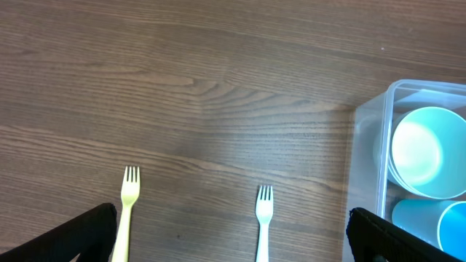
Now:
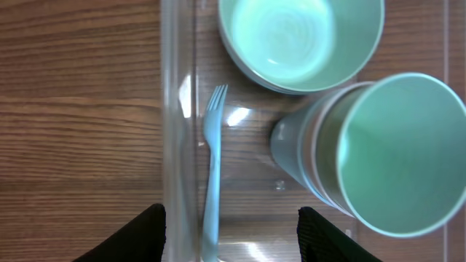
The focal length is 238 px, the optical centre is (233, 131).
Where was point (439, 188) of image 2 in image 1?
out of view
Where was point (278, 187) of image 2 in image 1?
hidden
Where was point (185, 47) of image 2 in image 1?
[344, 151]
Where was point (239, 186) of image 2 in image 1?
hidden
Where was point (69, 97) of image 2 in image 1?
[277, 170]
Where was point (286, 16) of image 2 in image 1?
[411, 144]
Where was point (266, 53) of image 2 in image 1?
[398, 164]
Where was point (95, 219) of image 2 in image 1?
[280, 247]
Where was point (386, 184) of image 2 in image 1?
out of view
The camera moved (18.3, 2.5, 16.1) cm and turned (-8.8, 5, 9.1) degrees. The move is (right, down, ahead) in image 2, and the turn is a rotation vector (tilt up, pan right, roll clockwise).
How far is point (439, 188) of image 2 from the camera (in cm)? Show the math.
Same point in image 1: out of view, so can't triangulate
Depth ≈ 12.2 cm
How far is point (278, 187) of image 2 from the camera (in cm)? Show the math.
Same point in image 1: hidden, so can't triangulate
Depth ≈ 22.9 cm
